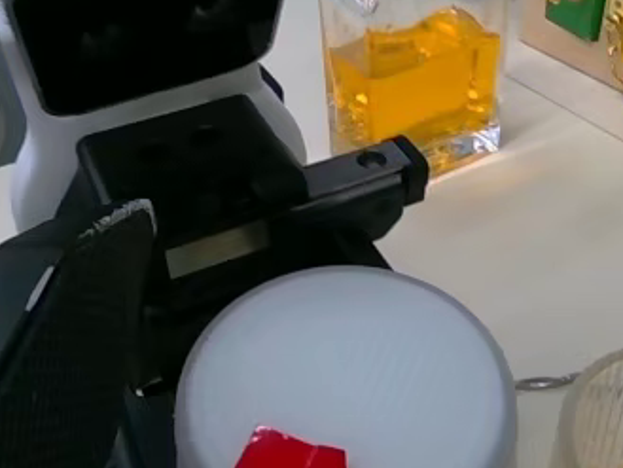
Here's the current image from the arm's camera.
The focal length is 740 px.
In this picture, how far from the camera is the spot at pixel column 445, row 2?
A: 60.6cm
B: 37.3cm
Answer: B
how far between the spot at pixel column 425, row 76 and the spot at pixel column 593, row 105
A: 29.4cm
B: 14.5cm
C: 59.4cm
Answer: B
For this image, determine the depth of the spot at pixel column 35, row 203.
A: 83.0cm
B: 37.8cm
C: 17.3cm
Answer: C
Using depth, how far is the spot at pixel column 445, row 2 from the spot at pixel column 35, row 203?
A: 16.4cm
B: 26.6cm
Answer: B
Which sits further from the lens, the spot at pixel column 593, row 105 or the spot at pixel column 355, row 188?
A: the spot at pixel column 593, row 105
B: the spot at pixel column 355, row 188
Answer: A
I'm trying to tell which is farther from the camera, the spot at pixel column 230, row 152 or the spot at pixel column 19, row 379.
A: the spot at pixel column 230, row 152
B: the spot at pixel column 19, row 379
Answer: A
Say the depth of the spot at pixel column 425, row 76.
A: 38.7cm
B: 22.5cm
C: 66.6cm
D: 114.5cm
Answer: A
